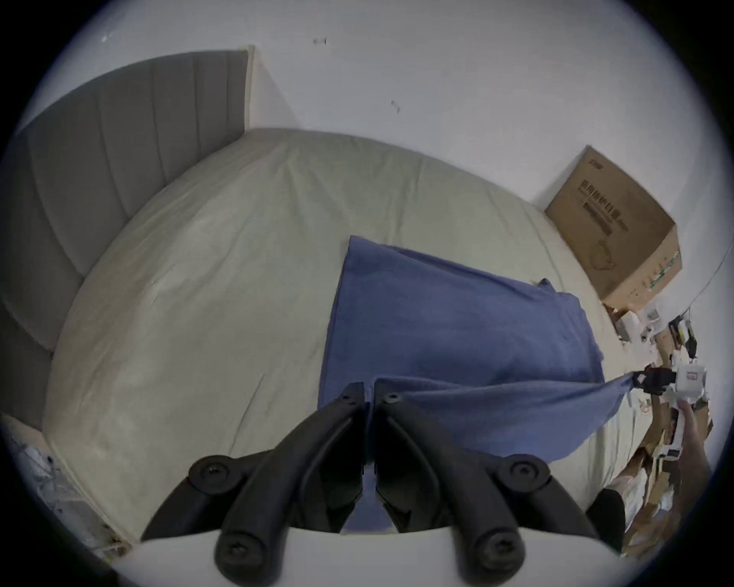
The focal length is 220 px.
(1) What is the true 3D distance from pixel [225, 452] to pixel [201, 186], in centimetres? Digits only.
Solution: 50.6
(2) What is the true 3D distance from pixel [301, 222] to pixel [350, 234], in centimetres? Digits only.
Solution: 8.6
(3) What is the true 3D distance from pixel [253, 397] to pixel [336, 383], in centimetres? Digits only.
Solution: 8.7
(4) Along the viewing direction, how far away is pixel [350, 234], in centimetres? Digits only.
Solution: 34.6
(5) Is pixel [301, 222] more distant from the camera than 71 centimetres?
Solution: no
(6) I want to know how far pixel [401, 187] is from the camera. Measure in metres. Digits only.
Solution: 0.500
